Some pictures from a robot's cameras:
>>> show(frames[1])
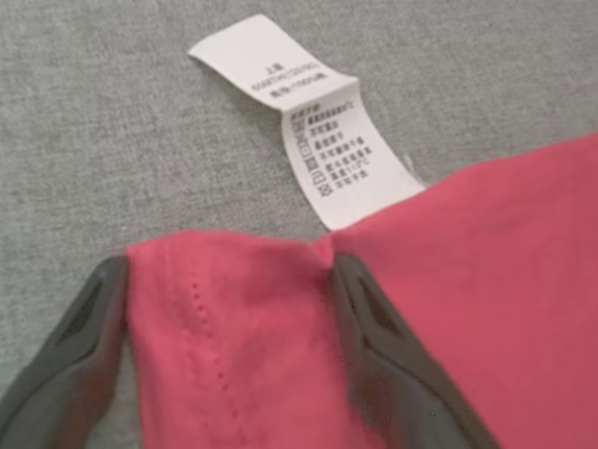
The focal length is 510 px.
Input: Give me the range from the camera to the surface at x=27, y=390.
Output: 6.7 cm from the camera.
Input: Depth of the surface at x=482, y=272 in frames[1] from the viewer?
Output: Roughly 11.5 cm from the viewpoint.
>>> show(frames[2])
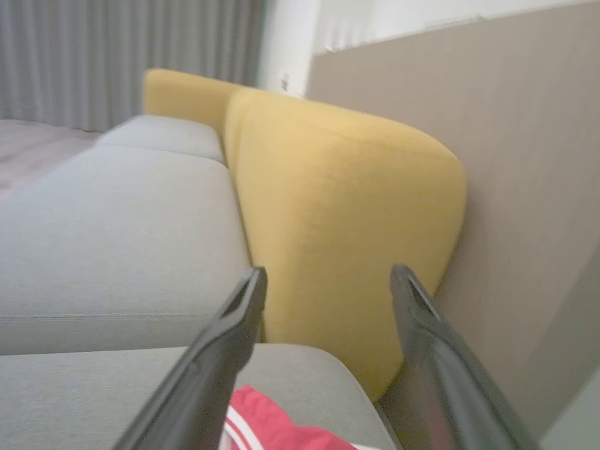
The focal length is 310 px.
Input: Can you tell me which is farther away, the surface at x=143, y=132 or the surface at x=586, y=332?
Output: The surface at x=143, y=132, I'd say.
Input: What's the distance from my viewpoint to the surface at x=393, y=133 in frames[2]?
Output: Approximately 47.7 cm.
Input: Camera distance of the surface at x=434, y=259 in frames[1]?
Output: The camera is 11.4 cm from the surface at x=434, y=259 in frames[1].
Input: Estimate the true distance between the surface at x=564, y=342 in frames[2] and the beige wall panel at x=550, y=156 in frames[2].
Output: roughly 27.2 cm
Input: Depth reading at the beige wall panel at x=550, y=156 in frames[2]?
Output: Looks like 41.7 cm.
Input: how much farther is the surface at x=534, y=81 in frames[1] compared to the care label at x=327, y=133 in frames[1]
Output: I'd say 2.7 cm.
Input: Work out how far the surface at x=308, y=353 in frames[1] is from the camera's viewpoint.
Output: Maybe 9.7 cm.
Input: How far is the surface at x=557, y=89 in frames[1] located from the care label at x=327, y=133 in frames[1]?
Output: I'd say 7.1 cm.
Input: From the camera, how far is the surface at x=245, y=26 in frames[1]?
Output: The surface at x=245, y=26 in frames[1] sits about 12.9 cm away.
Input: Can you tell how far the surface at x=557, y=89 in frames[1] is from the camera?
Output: I'd estimate 14.8 cm.
